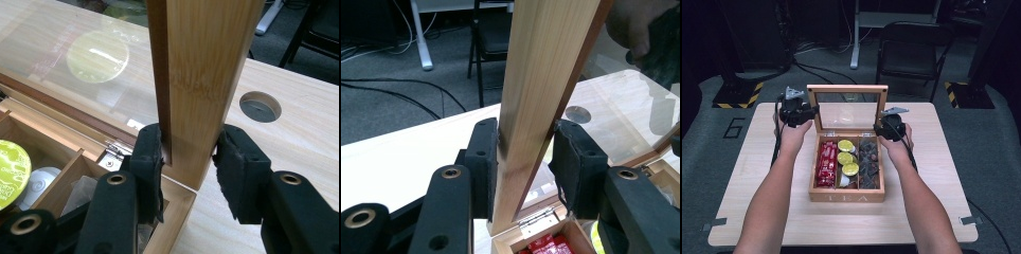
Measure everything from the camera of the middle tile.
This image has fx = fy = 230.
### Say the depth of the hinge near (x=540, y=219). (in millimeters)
It's 220 millimeters away.

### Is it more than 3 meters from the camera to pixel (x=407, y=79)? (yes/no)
No

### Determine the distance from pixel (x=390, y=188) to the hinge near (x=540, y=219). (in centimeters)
It's about 20.9 centimeters.

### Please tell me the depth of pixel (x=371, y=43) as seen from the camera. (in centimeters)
Close to 161.2 centimeters.

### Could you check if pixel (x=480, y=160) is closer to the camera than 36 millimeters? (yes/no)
No

